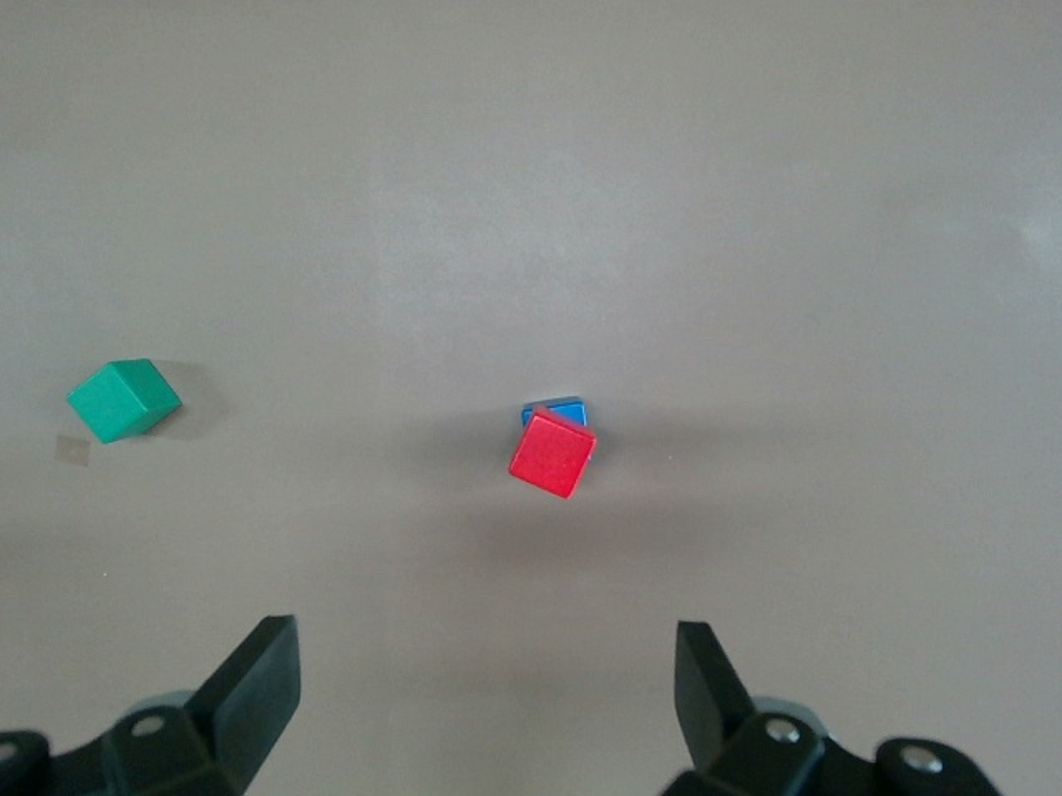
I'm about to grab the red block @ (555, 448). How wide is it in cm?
4.8
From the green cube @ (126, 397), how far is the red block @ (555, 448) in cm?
34.6
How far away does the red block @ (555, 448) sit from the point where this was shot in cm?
45.7
